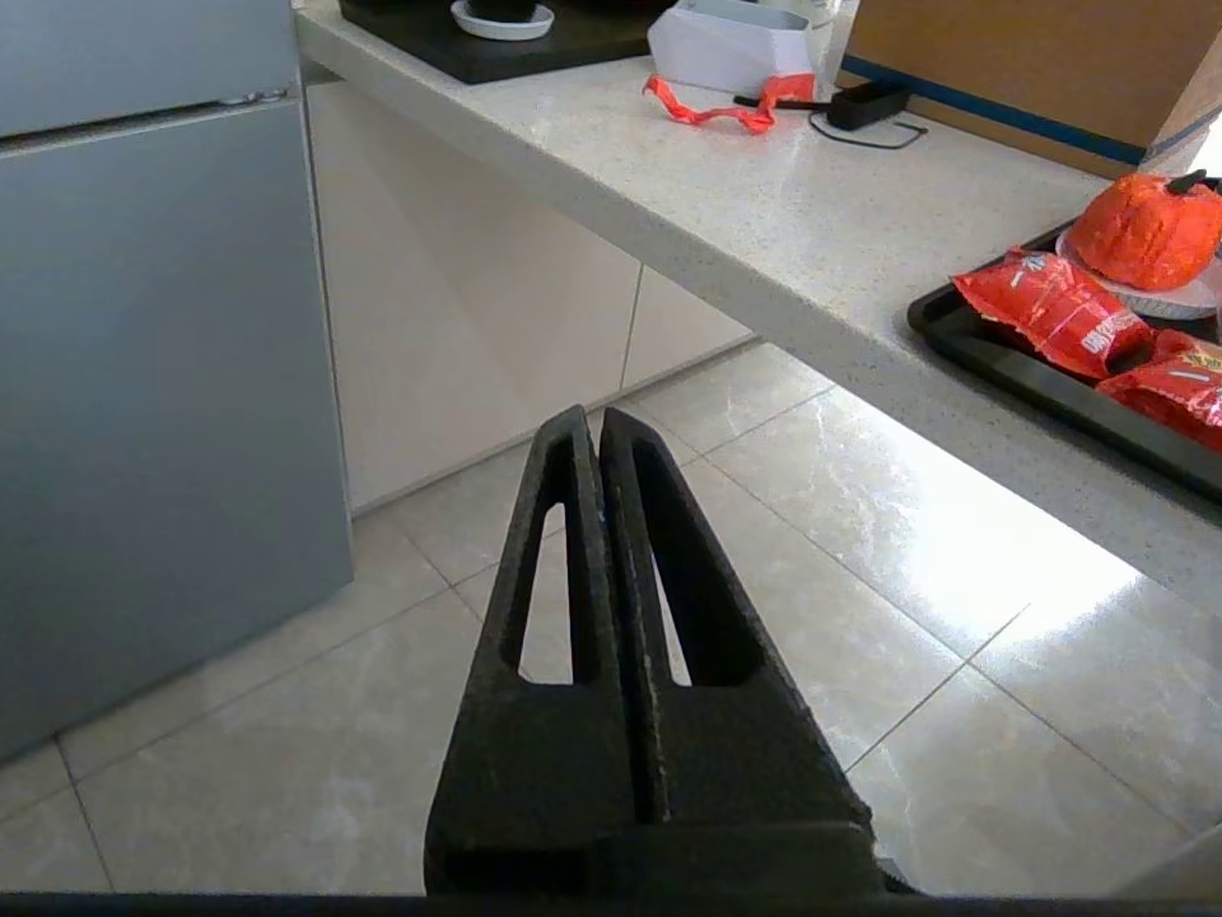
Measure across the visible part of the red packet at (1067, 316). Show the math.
Actual size ≈ 7.9 cm
Endpoints: (990, 264), (1124, 355)
Apparent size = √((1124 − 990)² + (355 − 264)²) = 162 px
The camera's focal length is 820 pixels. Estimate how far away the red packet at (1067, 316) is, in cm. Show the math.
Depth = focal length × actual size / apparent size = 820 × 7.9 / 162 = 40.0 cm
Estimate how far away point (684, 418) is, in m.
1.556
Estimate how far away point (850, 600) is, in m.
1.302
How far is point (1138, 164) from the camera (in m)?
0.611
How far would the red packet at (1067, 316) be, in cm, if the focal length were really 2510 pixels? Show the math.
Depth = focal length × actual size / apparent size = 2510 × 7.9 / 162 = 122.4 cm
